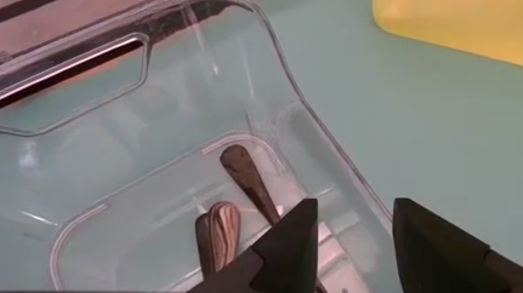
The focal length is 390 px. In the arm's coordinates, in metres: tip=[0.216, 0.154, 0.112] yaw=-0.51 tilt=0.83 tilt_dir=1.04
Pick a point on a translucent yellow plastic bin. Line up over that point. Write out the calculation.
Translucent yellow plastic bin: pixel (504, 22)
Where the gripper would land: (332, 281)
Gap right in the picture: about 0.109 m
Gap up in the picture: about 0.151 m
Picture right, in the arm's axes = (cos(yaw), sin(yaw)) = (cos(-0.51), sin(-0.51)) = (0.873, -0.488)
Picture up, in the arm's axes = (-sin(yaw), cos(yaw)) = (0.488, 0.873)
Move = gap right * picture right + gap up * picture up = 0.109 * (0.873, -0.488) + 0.151 * (0.488, 0.873) = (0.169, 0.079) m
Goal = tip + move = (0.216, 0.154) + (0.169, 0.079) = (0.385, 0.233) m
Distance to move = sqrt(0.169^2 + 0.079^2) = 0.187 m
Already lined up (within 0.02 m)? 0.187 >= 0.02, so no
